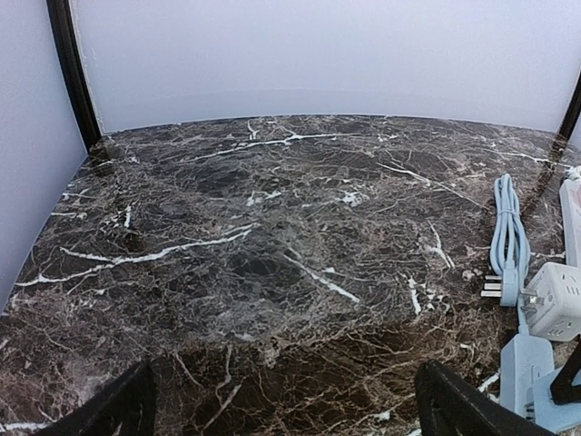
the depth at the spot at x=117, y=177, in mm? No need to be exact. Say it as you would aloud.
Four hundred millimetres.
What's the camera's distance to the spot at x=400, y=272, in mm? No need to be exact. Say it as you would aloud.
Two hundred seventy-nine millimetres.
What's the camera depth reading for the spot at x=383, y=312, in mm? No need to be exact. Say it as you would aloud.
Two hundred forty-nine millimetres.
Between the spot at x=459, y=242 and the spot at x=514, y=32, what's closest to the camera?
The spot at x=459, y=242.
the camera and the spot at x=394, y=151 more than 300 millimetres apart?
Yes.
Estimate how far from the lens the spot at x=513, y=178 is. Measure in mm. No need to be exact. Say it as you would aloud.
Four hundred seven millimetres.
